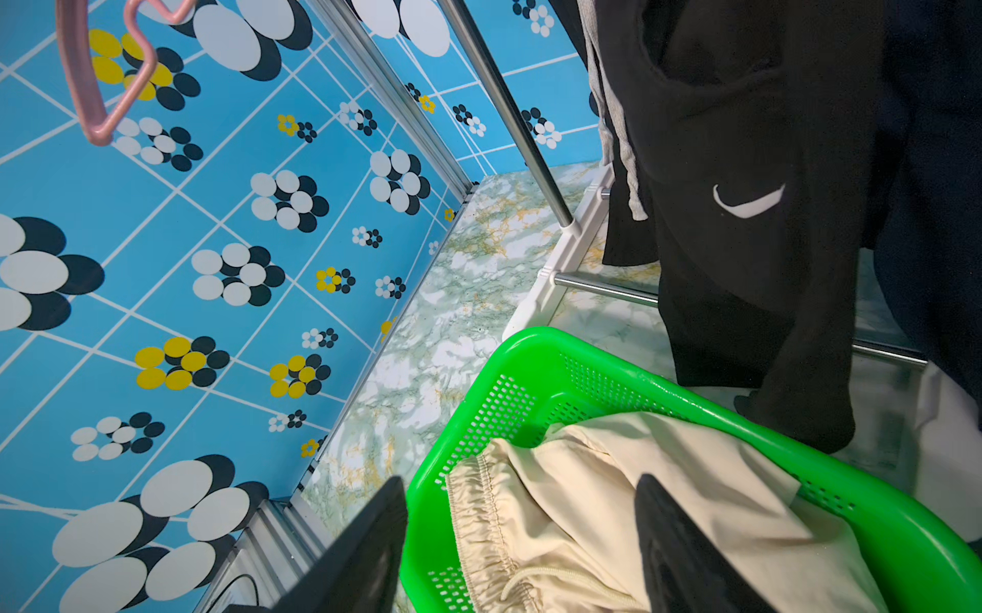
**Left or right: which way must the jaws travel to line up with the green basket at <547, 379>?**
Right

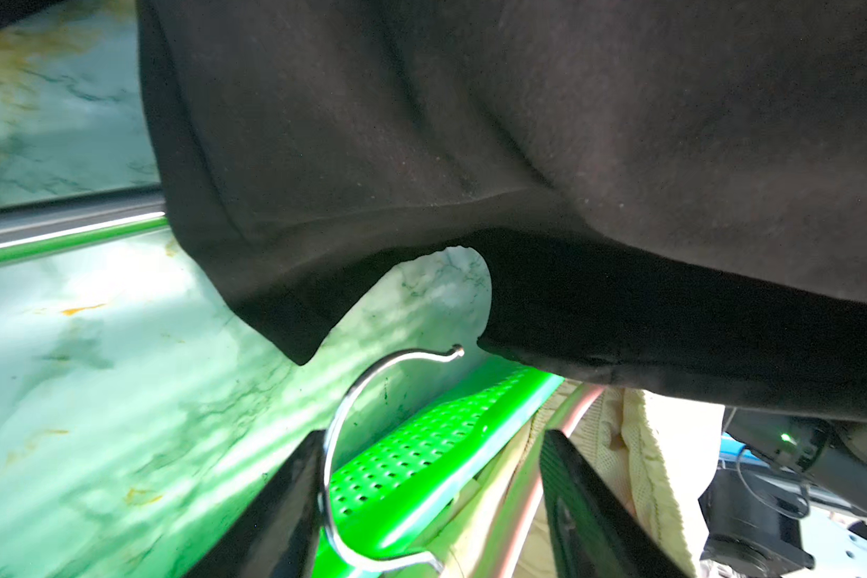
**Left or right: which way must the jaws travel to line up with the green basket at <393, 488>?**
Left

